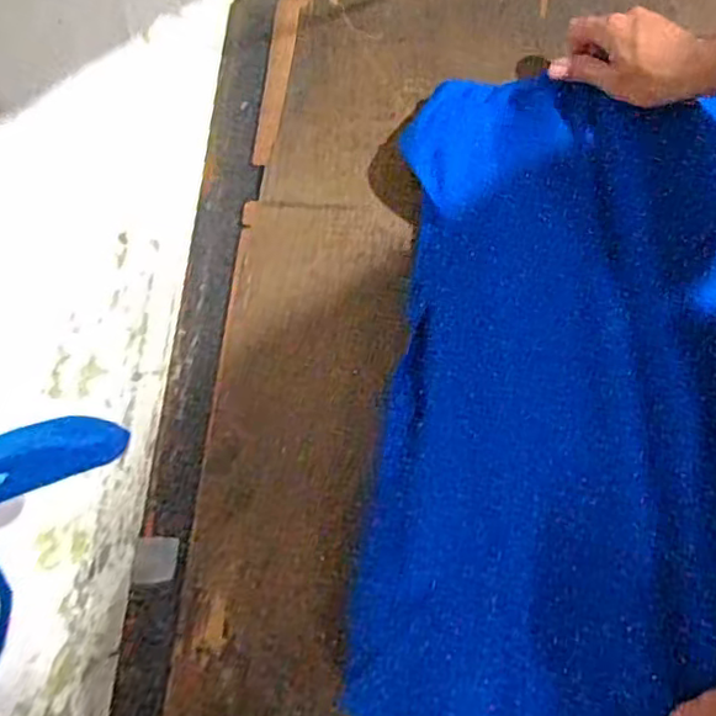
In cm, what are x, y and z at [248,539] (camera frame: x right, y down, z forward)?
(-7.2, 12.6, 62.6)

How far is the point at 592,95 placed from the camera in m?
0.543

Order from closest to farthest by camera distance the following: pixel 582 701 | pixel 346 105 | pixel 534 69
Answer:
pixel 582 701
pixel 534 69
pixel 346 105

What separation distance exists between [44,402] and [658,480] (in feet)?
1.446

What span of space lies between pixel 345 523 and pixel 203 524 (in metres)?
0.116

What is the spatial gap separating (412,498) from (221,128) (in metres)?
0.380

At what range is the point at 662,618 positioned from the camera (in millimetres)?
536

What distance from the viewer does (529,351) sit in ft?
1.950

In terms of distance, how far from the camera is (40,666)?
0.586 metres

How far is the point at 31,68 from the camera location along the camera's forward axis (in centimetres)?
48.9

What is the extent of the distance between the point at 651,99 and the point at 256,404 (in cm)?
40.1

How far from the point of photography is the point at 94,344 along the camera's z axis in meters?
0.591

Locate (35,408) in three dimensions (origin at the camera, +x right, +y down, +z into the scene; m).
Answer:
(-0.197, 0.020, 0.544)

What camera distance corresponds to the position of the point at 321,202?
63.7 centimetres

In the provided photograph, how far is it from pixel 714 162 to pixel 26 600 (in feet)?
1.897

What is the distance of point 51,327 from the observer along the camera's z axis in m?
0.547

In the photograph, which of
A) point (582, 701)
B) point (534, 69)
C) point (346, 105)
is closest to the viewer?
point (582, 701)

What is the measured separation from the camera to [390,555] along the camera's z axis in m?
0.591

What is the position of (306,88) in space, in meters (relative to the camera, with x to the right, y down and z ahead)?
(-0.049, -0.259, 0.667)

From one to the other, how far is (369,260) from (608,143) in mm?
228

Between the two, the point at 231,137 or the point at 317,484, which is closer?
the point at 317,484
